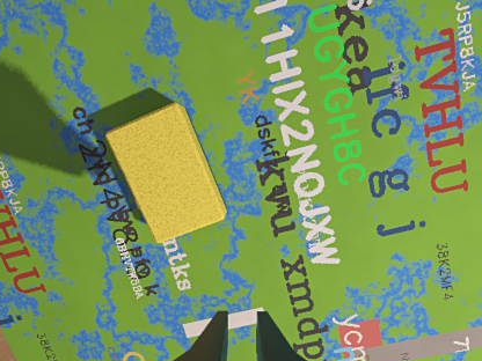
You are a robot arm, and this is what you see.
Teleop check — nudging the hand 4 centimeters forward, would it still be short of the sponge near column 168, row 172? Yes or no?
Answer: Yes
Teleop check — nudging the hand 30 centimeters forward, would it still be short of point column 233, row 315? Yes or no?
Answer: No
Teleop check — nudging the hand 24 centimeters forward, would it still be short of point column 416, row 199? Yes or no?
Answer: No
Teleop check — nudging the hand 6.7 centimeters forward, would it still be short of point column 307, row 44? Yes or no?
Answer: Yes
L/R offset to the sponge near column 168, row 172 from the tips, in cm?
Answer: 5.3 centimeters left
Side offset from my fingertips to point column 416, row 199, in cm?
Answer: 13.6 centimeters right
